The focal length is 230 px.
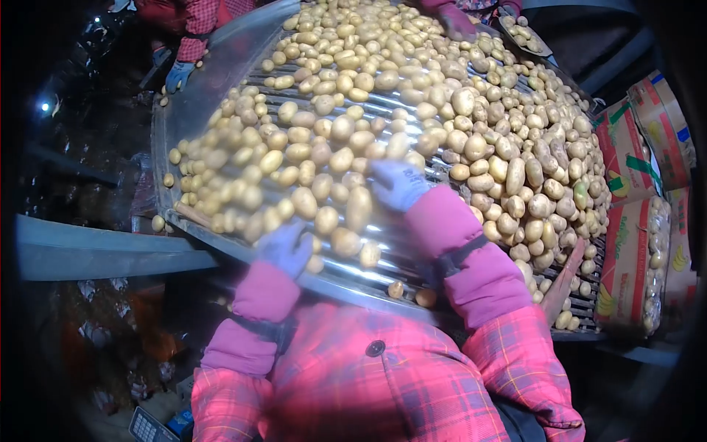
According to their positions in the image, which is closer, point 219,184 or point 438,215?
point 438,215

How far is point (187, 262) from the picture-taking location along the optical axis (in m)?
0.378

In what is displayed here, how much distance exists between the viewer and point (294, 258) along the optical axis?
368mm

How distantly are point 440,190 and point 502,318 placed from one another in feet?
0.611

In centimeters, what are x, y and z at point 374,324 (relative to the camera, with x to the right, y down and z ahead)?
(1.4, 11.4, 23.0)

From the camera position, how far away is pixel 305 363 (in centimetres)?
20.7

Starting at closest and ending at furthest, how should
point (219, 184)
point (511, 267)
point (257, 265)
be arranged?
point (511, 267) → point (257, 265) → point (219, 184)

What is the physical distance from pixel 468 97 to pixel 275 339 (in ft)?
1.982

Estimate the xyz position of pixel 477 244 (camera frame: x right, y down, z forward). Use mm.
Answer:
(157, 33, 279)

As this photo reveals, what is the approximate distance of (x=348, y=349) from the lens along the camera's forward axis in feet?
0.662

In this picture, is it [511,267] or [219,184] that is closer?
[511,267]

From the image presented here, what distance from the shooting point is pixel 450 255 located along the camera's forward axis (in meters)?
0.291

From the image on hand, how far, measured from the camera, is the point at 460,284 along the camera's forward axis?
269mm

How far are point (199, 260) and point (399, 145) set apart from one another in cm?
51.7

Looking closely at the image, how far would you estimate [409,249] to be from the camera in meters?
0.414

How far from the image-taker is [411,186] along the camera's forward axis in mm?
330

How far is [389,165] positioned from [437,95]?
0.748ft

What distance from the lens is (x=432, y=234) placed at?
0.292m

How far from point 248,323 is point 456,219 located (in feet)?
1.080

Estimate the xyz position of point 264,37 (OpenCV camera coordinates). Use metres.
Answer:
(-0.328, -0.616, 0.527)

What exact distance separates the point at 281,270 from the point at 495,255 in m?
0.321

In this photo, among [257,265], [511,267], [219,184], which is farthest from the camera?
[219,184]

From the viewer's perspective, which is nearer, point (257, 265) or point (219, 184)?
point (257, 265)
